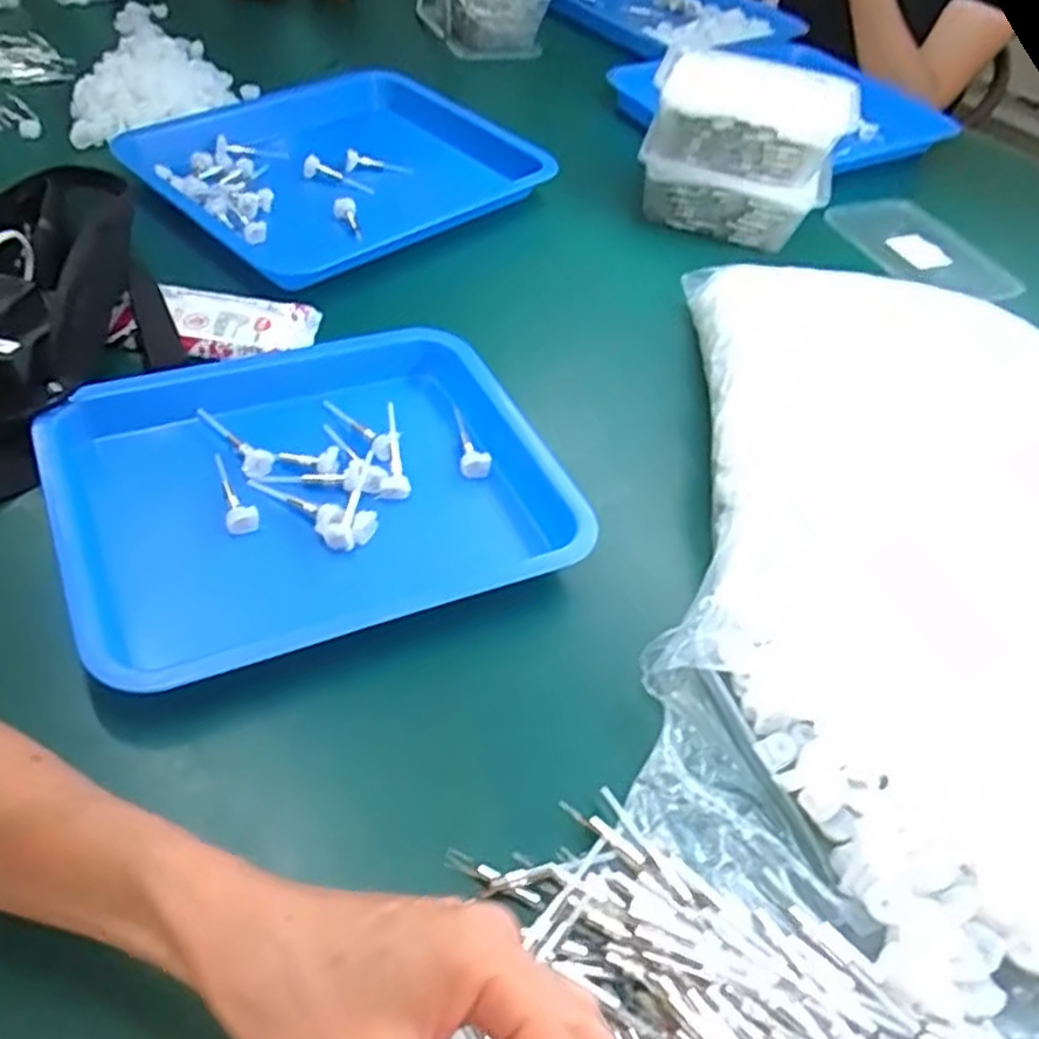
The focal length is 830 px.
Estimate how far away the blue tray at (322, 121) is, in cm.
75.1
